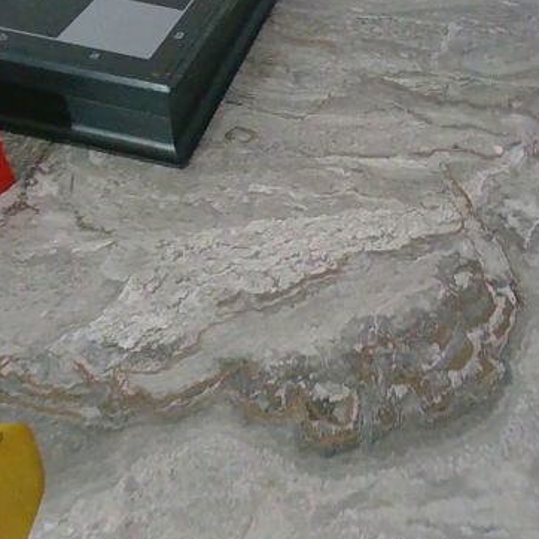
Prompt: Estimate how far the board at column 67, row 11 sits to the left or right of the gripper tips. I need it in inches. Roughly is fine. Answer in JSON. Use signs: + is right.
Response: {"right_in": -4}

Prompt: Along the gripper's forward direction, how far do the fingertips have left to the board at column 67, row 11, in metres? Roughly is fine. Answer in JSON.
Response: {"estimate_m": 0.20}

